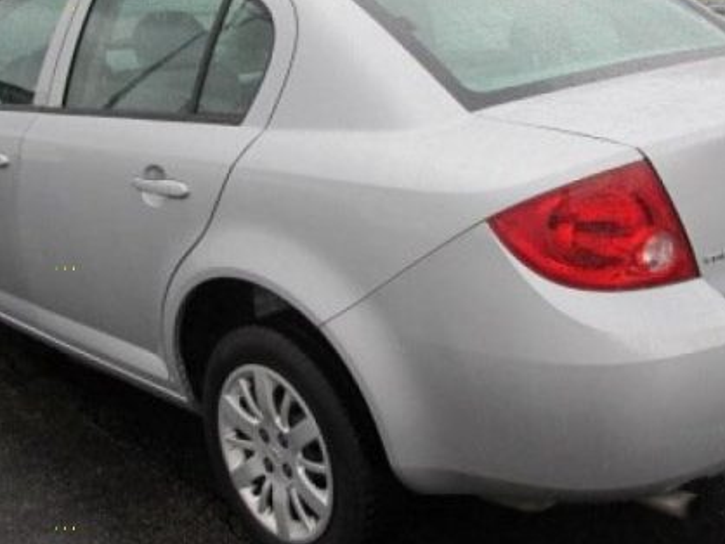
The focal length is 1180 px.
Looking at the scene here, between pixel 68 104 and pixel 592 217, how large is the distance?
1873 mm

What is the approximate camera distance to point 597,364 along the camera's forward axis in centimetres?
244

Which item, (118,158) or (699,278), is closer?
(699,278)

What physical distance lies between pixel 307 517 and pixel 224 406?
1.22ft

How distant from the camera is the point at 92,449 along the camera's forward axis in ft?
12.5

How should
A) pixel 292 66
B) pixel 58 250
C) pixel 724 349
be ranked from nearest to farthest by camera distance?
pixel 724 349
pixel 292 66
pixel 58 250

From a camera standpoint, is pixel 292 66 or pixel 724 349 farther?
pixel 292 66

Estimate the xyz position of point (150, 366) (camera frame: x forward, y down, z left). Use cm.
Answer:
(345, 27, 61)

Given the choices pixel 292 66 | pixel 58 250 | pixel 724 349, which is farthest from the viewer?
pixel 58 250

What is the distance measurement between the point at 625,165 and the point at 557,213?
0.62ft

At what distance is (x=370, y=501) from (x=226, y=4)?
1.41m

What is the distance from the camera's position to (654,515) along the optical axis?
10.8 feet

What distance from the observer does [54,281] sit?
3.73m

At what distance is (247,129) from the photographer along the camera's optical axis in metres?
3.04

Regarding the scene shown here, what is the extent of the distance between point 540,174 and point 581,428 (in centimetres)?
54

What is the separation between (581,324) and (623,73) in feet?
2.98

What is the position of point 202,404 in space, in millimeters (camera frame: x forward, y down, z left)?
(3345, 368, 447)

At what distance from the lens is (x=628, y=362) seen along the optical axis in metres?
2.44

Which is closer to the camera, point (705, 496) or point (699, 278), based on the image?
point (699, 278)

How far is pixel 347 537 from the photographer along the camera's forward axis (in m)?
2.92

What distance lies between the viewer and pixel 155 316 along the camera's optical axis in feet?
11.0

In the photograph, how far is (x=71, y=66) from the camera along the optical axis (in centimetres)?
370

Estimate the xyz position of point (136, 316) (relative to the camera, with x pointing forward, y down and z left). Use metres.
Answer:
(3.42, 0.12, 0.65)
